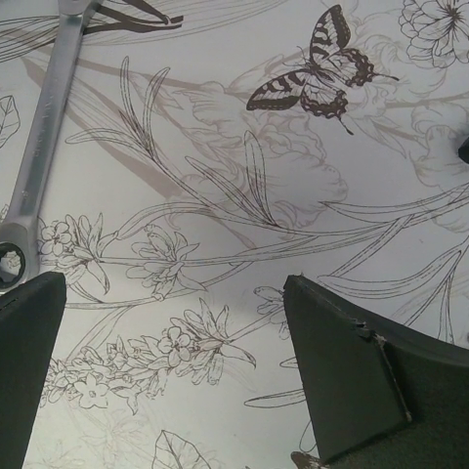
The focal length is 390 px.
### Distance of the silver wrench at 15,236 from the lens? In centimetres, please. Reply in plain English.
The picture puts the silver wrench at 15,236 at a depth of 23.6 centimeters.

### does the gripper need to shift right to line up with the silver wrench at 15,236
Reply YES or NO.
NO.

